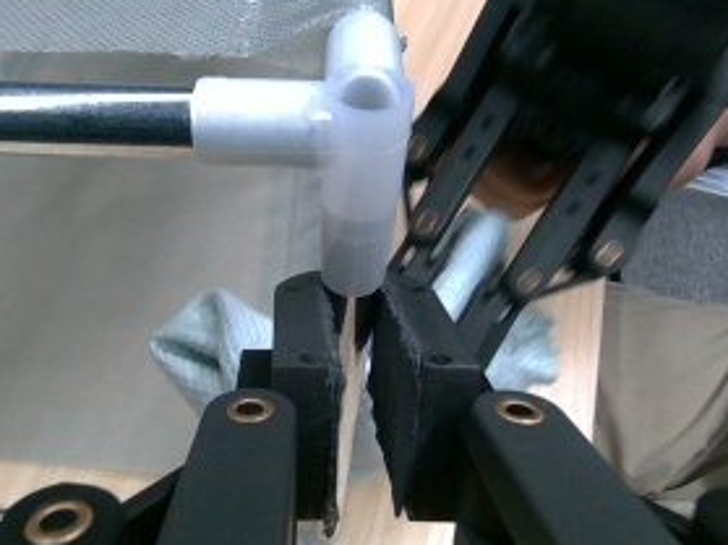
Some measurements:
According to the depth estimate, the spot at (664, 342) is 39.7 centimetres from the camera.
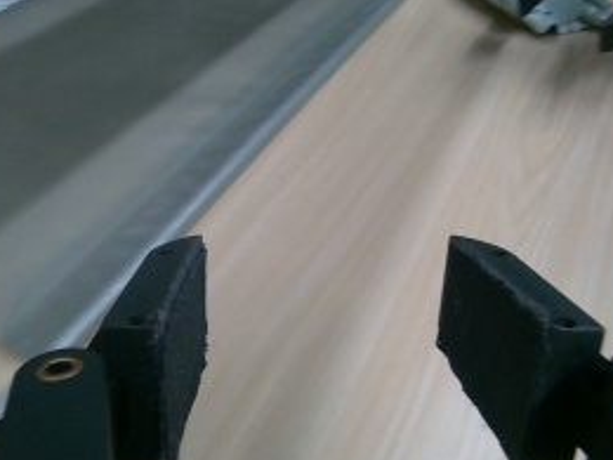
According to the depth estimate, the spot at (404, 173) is 30.6 centimetres from the camera.
